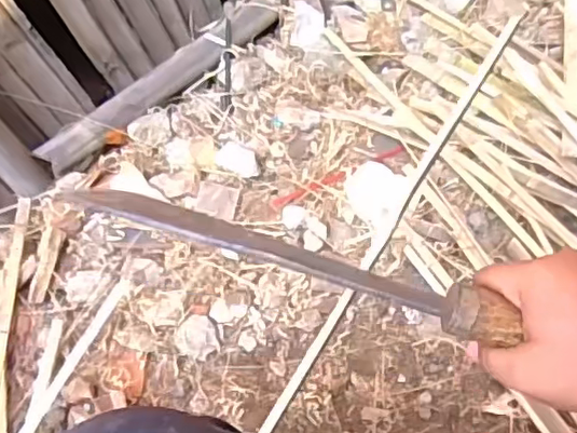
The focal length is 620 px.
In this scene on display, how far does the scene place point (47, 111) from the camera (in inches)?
37.12

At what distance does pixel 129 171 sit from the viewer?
0.93 meters

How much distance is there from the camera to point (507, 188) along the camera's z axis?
0.82 meters

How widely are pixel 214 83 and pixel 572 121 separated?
53.9cm

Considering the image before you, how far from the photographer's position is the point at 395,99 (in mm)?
956

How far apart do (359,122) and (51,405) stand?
558 millimetres

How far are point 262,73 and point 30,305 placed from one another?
0.47 meters

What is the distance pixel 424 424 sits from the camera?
29.51 inches

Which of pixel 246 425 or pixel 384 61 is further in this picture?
pixel 384 61

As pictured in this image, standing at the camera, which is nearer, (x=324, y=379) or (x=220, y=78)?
(x=324, y=379)

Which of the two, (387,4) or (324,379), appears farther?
(387,4)

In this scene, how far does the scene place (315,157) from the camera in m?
0.94

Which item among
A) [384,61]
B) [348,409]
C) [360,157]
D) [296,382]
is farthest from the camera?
[384,61]

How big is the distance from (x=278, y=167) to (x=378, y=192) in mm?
149

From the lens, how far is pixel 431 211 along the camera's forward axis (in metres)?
0.86

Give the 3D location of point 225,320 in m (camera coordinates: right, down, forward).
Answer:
(-0.079, 0.140, 0.855)

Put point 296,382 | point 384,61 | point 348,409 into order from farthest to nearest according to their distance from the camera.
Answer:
1. point 384,61
2. point 348,409
3. point 296,382

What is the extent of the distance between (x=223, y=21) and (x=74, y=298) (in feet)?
1.58

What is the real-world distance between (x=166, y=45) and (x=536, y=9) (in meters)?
0.61

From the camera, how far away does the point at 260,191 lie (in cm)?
90.8

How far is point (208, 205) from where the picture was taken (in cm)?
88.6

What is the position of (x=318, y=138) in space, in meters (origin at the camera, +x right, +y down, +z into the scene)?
(0.050, -0.116, 0.957)

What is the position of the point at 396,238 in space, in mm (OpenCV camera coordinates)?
(153, 31, 863)
